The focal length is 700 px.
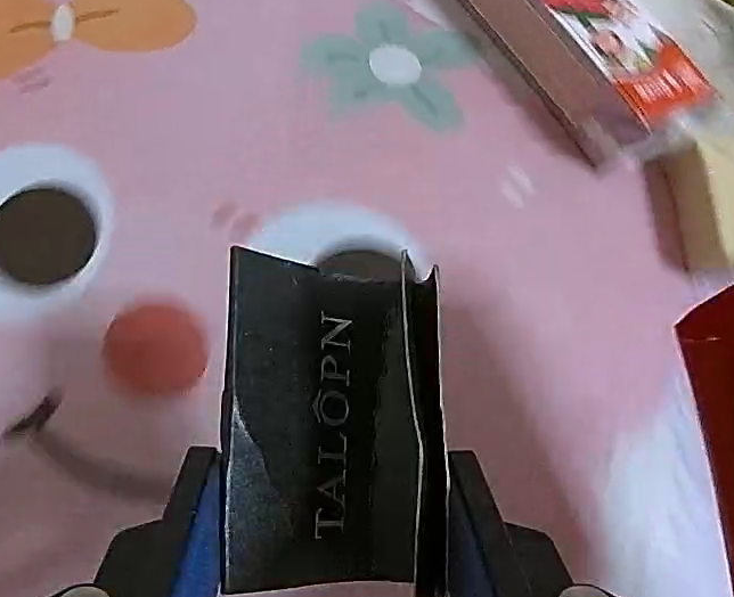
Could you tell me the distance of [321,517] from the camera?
0.427 feet

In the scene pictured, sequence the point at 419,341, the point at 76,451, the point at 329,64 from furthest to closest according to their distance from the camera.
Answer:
the point at 329,64 > the point at 76,451 > the point at 419,341

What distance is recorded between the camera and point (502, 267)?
0.256 metres

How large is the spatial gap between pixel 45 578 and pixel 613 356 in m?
0.211

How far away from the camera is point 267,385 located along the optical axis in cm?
13.7

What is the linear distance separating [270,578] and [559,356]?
15.2cm

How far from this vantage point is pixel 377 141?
26.8cm

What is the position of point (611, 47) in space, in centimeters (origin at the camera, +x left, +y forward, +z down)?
(-9.9, 25.7, -10.0)

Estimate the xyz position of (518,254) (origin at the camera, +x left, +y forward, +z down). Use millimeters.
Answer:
(-57, 260, -16)

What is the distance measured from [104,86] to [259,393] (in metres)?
0.179

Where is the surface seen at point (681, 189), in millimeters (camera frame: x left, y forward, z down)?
(-132, 271, -45)

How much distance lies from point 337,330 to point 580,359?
0.452ft

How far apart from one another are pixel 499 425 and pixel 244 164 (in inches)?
5.17

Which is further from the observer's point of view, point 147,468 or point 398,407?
point 147,468

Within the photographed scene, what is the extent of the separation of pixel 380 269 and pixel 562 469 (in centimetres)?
9.5

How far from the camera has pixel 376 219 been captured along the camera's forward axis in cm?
25.5

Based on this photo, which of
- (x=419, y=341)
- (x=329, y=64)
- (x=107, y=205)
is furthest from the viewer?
(x=329, y=64)

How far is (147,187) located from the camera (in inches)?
9.57

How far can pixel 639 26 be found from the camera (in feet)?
0.876

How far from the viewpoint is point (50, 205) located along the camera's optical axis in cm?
23.3

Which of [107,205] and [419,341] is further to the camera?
[107,205]

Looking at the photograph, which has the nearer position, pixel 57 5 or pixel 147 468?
pixel 147 468

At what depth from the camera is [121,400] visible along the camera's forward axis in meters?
0.212
